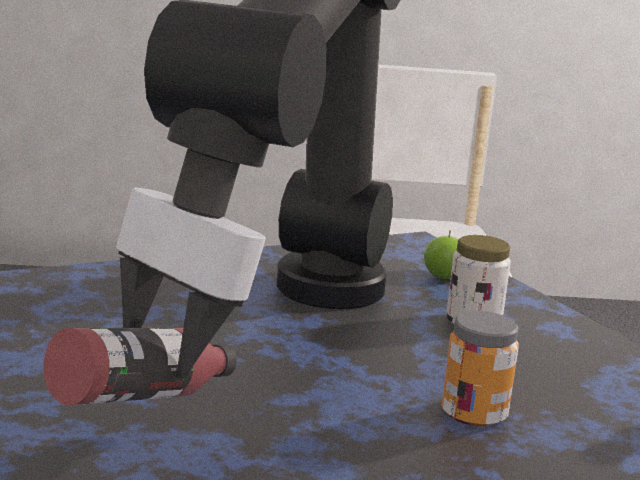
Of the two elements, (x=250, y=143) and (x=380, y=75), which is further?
(x=380, y=75)

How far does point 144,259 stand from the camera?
2.872 ft

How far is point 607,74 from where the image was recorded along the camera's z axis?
3.313 m

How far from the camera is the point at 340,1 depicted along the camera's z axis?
1.005m

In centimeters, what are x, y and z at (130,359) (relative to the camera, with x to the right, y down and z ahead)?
(-15.3, 9.6, 83.0)

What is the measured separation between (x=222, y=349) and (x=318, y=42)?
29.7 cm

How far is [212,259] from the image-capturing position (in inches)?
32.70

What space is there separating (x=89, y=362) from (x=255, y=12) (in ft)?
1.006

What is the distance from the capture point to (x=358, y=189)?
1.265 m

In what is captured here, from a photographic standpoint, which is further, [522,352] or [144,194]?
[522,352]

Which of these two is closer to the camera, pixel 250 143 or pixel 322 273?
pixel 250 143

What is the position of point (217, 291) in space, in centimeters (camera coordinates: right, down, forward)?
(-8.3, 4.1, 83.0)

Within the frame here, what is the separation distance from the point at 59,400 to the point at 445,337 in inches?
21.28

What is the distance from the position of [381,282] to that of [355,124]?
0.212 m

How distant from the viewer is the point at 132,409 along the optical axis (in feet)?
3.262

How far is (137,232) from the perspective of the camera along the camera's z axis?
0.883m

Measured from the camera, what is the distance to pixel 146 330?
872 mm
